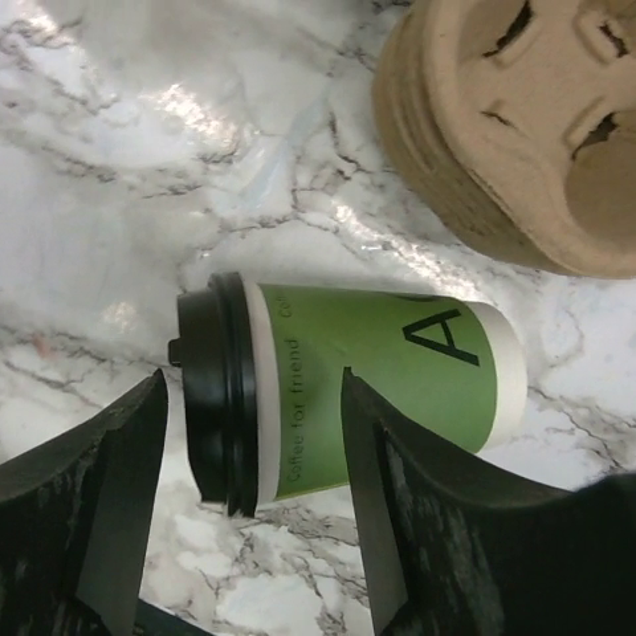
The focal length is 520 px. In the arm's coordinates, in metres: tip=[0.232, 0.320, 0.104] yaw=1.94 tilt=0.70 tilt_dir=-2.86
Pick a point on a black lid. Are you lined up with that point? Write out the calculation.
Black lid: at (212, 350)
Where the gripper would land if lowered vertically: (252, 385)
Offset right in the picture ≈ -0.012 m
Offset up in the picture ≈ 0.010 m
Picture right, in the arm's axes = (cos(yaw), sin(yaw)) = (cos(1.94), sin(1.94)) = (-0.361, 0.933)
Picture up, in the arm's axes = (-sin(yaw), cos(yaw)) = (-0.933, -0.361)
Move = offset right * picture right + offset up * picture up = -0.012 * (-0.361, 0.933) + 0.010 * (-0.933, -0.361) = (-0.005, -0.015) m
Goal = tip + move = (0.232, 0.320) + (-0.005, -0.015) = (0.227, 0.305) m
Distance to move = sqrt((-0.005)^2 + (-0.015)^2) = 0.016 m
Lined up (within 0.02 m)? 0.016 < 0.02, so yes
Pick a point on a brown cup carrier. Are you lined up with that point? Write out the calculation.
Brown cup carrier: at (537, 119)
Where the gripper would land if lowered vertically: (252, 385)
Offset right in the picture ≈ 0.098 m
Offset up in the picture ≈ 0.080 m
Picture right, in the arm's axes = (cos(yaw), sin(yaw)) = (cos(1.94), sin(1.94)) = (-0.361, 0.933)
Picture up, in the arm's axes = (-sin(yaw), cos(yaw)) = (-0.933, -0.361)
Move = offset right * picture right + offset up * picture up = 0.098 * (-0.361, 0.933) + 0.080 * (-0.933, -0.361) = (-0.110, 0.063) m
Goal = tip + move = (0.232, 0.320) + (-0.110, 0.063) = (0.122, 0.383) m
Distance to move = sqrt((-0.110)^2 + 0.063^2) = 0.127 m
Lined up (within 0.02 m)? 0.127 >= 0.02, so no
